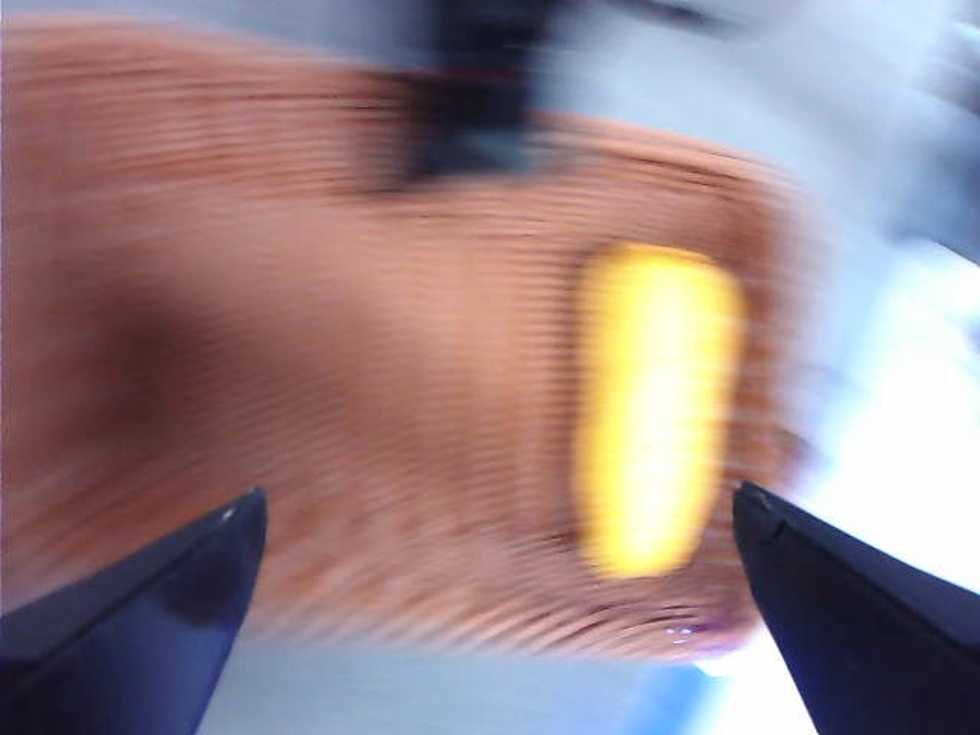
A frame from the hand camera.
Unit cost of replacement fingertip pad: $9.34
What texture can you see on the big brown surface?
It has fine, blurred ridges or lines running across it, a bit like a weave.

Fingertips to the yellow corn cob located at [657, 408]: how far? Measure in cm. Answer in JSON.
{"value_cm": 18.6}

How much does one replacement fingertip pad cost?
$9.34

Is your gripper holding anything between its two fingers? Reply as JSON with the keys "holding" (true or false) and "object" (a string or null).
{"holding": false, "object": null}

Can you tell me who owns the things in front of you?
No, the photo can't show that.

